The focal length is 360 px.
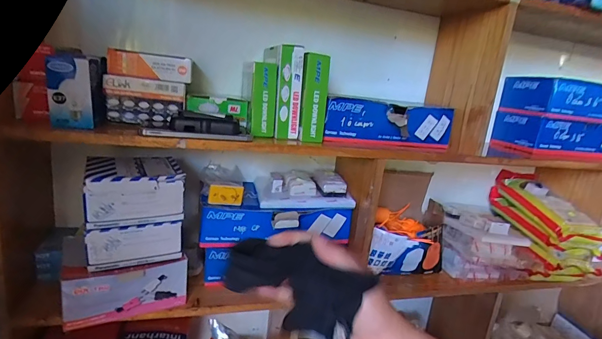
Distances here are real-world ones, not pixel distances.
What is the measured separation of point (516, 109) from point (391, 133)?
0.405m

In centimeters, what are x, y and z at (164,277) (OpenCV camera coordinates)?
(-22.7, 18.1, 59.3)

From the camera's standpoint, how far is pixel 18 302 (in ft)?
1.859

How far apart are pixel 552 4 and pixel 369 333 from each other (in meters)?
0.740

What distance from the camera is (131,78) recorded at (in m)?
0.572

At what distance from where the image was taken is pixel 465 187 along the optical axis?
1.114 metres

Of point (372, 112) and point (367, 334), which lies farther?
point (372, 112)

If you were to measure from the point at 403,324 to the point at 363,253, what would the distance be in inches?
14.96

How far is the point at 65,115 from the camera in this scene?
0.523 m

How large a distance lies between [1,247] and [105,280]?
0.506ft

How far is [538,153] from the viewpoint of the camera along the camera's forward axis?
836 millimetres

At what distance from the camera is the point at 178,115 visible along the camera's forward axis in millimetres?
554

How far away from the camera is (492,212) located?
1.012 meters

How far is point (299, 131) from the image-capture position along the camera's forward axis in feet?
2.086

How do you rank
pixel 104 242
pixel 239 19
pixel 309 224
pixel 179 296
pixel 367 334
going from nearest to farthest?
1. pixel 367 334
2. pixel 104 242
3. pixel 179 296
4. pixel 309 224
5. pixel 239 19

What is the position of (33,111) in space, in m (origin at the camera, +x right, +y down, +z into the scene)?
(-0.411, -0.088, 0.547)

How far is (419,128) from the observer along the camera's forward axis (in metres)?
0.715

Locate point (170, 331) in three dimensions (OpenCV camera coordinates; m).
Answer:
(-0.251, 0.312, 0.687)

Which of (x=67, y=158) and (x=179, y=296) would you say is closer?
(x=179, y=296)

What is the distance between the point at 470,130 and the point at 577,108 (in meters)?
0.295

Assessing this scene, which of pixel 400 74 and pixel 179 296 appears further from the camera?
pixel 400 74

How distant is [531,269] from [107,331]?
0.906m

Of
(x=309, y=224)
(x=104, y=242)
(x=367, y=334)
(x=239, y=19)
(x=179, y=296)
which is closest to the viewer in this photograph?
(x=367, y=334)
